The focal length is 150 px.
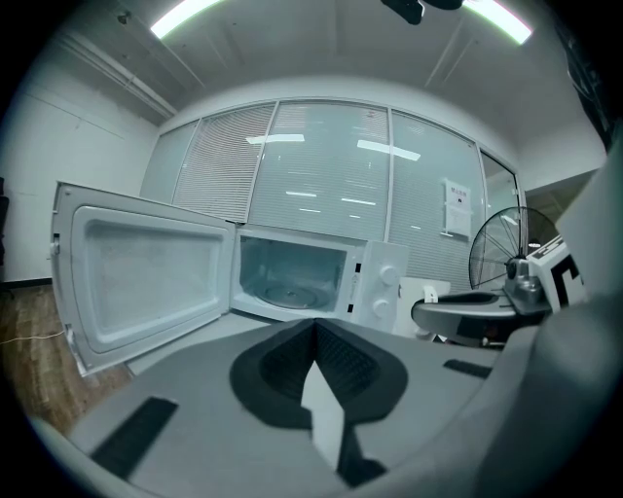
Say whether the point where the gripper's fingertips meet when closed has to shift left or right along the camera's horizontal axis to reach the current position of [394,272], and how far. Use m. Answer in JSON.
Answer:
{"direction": "right", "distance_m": 0.171}

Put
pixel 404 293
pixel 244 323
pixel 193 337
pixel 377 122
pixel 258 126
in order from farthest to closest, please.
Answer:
pixel 258 126 → pixel 377 122 → pixel 244 323 → pixel 193 337 → pixel 404 293

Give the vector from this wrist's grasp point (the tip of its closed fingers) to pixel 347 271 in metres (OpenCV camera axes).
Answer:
(0.077, 0.004, 0.232)

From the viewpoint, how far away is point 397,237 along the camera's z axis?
3.268 ft

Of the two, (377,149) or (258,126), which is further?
(258,126)

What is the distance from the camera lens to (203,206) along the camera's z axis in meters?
1.173

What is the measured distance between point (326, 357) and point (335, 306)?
28.4 centimetres

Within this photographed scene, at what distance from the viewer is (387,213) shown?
99.6 cm

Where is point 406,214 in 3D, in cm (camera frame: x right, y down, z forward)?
(72.1, -25.5, 99.0)

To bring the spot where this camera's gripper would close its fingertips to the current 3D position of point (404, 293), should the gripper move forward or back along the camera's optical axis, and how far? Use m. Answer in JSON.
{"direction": "forward", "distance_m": 0.065}

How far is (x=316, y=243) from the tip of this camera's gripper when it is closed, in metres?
0.244

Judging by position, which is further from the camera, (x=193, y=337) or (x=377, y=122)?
(x=377, y=122)

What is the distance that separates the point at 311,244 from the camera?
34.9 centimetres

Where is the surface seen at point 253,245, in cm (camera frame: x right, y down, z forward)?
(-18.5, -0.7, 45.0)

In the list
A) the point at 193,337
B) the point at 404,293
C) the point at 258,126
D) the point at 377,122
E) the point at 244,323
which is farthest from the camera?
the point at 258,126

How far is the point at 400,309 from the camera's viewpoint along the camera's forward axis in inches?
6.58

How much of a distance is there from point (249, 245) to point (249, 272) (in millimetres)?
88

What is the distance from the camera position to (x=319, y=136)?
1.057m

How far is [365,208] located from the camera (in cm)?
101.7

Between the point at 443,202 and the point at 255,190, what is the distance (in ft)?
5.142

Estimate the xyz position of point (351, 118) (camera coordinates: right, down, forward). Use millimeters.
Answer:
(359, -1160, 1031)

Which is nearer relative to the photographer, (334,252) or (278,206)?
(334,252)

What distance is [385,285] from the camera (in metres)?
0.298

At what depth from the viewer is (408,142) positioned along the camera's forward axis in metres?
0.979

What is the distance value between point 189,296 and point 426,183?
1.538 m

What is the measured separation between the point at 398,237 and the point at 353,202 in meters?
0.424

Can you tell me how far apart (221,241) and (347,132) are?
1.306 metres
